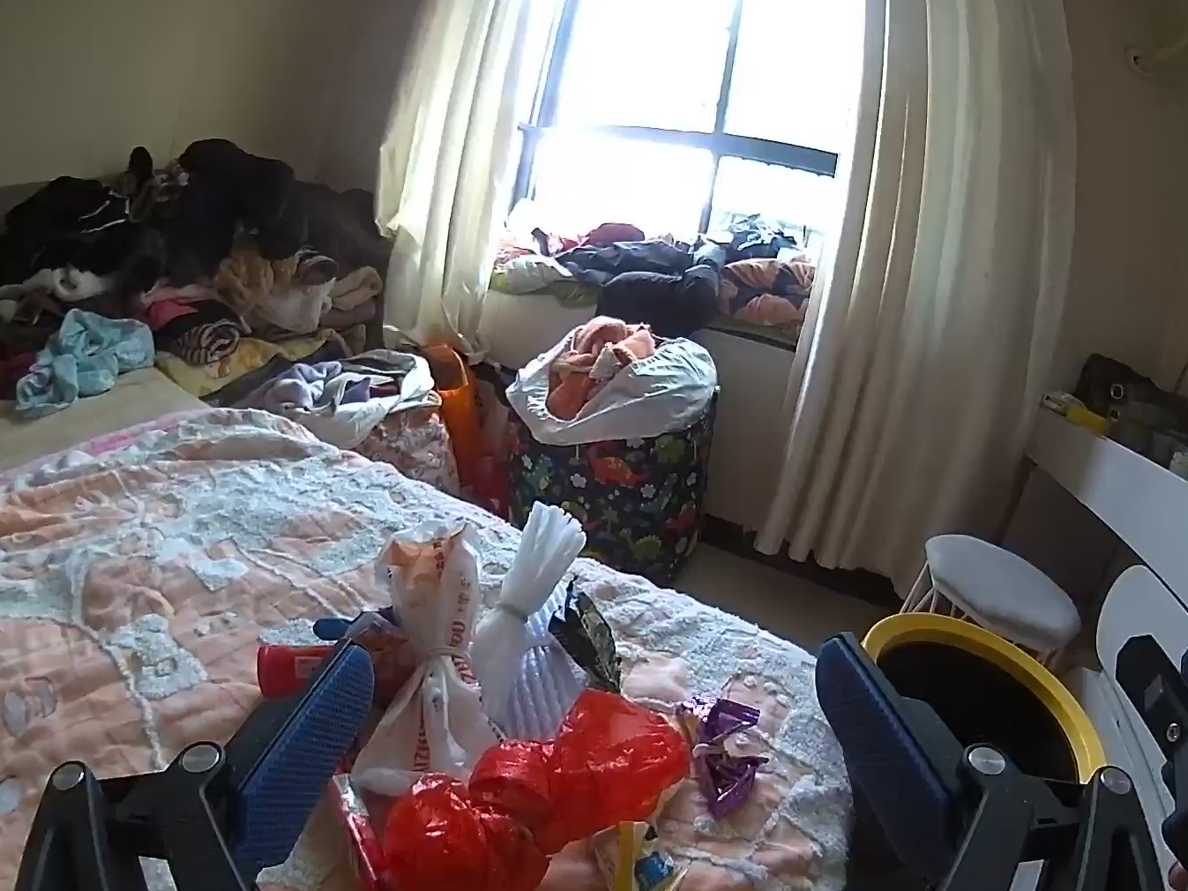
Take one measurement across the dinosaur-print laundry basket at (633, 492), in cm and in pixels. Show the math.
True size ~ 50.4 cm
Edges: (509, 484), (705, 488)
Size in pixels = sqrt((705 - 509)**2 + (488 - 484)**2) = 196 px
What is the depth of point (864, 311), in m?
1.143
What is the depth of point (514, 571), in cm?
33.3
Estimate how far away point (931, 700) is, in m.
0.432
